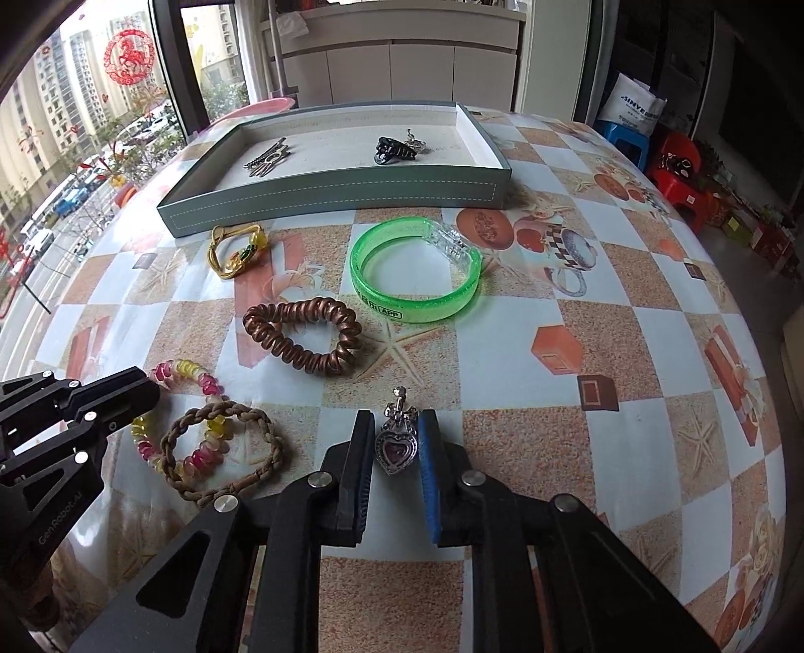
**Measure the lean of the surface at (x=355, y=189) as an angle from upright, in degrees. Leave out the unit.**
2

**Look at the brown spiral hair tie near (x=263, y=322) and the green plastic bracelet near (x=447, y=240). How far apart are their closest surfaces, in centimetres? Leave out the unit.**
1

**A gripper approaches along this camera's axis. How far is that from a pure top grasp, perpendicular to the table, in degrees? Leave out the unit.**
35

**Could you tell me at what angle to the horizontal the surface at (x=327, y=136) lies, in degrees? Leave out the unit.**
2

